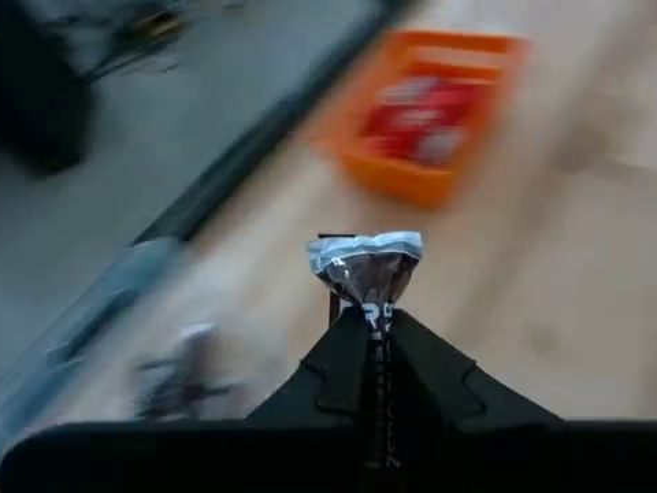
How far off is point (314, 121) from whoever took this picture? 17.4 inches or so.
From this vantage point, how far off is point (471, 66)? 14.7 inches or so.
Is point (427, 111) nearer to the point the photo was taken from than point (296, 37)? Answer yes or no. yes
